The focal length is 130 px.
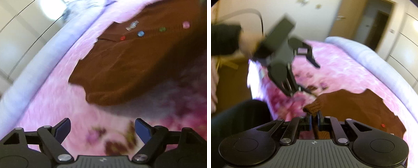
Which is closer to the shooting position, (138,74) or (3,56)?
(138,74)

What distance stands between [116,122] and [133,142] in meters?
0.052

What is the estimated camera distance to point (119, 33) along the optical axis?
0.439m

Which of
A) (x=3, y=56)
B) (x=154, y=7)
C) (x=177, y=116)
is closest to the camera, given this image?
(x=177, y=116)

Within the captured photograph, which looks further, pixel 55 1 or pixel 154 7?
pixel 55 1

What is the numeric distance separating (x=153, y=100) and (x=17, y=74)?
74.66 inches

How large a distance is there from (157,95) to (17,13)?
208.7 centimetres

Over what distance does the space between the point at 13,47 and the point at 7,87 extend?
570 millimetres

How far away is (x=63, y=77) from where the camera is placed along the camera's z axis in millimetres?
543

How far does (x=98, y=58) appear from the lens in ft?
1.376

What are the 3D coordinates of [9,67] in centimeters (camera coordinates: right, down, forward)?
(-130.8, -24.9, 146.4)

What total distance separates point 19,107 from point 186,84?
30.92 inches

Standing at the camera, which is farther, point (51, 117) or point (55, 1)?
point (55, 1)

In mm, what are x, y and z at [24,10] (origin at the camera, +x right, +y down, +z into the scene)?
(-1164, -1104, 1451)

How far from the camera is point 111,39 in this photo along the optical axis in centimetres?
45.3

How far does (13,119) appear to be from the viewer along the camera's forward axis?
24.27 inches

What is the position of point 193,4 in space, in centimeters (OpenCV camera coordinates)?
(25.2, -22.8, 25.0)

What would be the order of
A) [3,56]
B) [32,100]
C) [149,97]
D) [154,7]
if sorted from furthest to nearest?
[3,56] → [32,100] → [154,7] → [149,97]

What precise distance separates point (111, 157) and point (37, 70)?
767 millimetres

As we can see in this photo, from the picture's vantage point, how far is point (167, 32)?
25.3 cm

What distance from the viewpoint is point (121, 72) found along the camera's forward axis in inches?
10.62

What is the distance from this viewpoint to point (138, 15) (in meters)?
0.433

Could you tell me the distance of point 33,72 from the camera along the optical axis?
70.1cm
